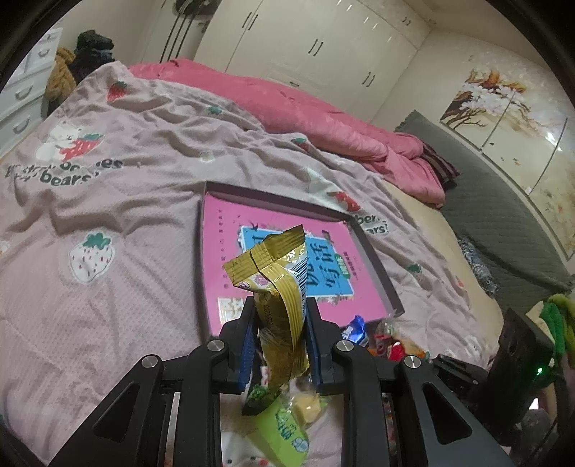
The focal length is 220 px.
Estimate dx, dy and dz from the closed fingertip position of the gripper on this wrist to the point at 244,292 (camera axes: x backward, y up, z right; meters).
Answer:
(-0.115, -0.019, -0.043)

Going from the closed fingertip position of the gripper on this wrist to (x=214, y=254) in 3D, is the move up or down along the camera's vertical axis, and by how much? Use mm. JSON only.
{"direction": "up", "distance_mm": 25}

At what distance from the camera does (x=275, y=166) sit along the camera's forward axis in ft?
1.526

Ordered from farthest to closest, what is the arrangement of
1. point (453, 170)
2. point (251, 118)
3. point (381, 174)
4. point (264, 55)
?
point (264, 55), point (453, 170), point (381, 174), point (251, 118)

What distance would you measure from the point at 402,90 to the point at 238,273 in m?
3.168

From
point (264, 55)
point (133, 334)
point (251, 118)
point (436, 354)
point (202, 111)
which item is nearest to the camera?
point (133, 334)

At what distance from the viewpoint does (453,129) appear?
1.453m

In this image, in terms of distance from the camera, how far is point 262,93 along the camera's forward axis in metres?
0.657

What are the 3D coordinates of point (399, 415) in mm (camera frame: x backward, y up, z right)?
(-51, -57, 40)

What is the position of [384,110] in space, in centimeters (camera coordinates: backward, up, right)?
(-232.7, 181.2, 135.3)

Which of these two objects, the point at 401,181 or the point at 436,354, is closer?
the point at 436,354

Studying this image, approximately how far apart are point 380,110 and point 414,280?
2.931 meters

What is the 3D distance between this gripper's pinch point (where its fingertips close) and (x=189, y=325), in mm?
113

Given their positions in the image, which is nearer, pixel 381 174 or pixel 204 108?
pixel 204 108

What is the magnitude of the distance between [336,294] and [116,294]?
0.280 m

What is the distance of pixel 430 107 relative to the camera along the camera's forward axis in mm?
1666

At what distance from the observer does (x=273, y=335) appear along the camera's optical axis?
102 mm

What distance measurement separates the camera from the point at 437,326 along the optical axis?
0.363m

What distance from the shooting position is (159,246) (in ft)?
0.750

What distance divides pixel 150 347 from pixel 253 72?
2674 millimetres

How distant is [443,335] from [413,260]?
19.2 centimetres

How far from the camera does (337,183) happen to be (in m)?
0.555

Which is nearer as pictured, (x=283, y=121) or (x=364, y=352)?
(x=364, y=352)

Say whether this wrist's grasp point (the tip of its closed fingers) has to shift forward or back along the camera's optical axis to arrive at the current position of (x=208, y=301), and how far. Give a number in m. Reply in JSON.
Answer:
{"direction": "forward", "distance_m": 0.086}

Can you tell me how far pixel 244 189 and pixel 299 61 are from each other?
2.520 metres

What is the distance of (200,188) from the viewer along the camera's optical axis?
0.314 m

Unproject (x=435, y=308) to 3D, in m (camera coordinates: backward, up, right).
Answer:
(-0.391, -0.138, 0.335)
